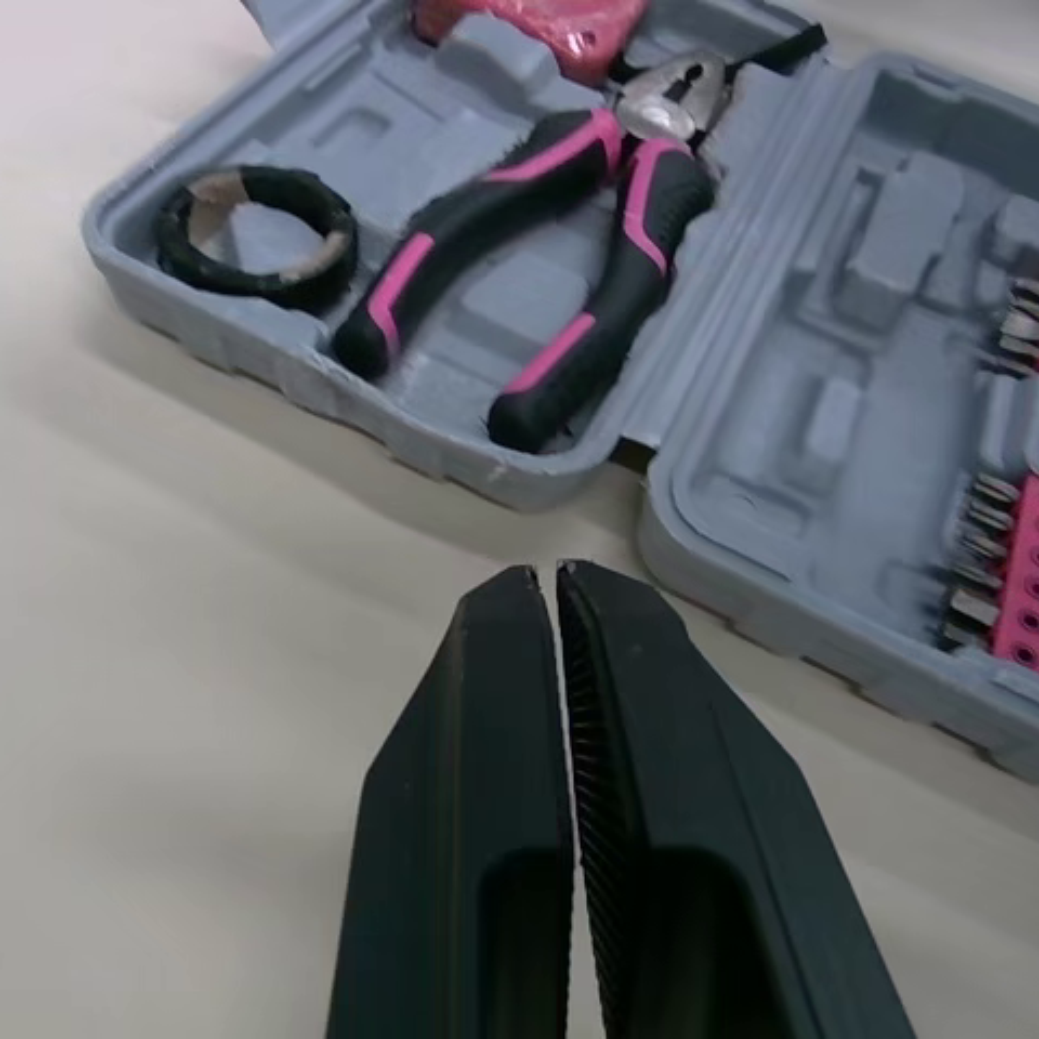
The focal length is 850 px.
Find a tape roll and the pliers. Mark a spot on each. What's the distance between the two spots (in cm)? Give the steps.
Tape roll: at (200, 206), depth ≈ 18.9 cm
Pliers: at (648, 139), depth ≈ 21.4 cm
Gap in the image plane ≈ 10.8 cm
Depth gap = 21.4 - 18.9 = 2.5 cm
Total distance = √(gap in the image plane² + depth gap²) = √(10.8² + 2.5²) = 11.1 cm
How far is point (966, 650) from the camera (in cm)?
14.3
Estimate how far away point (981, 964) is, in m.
0.134
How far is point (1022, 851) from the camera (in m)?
0.144
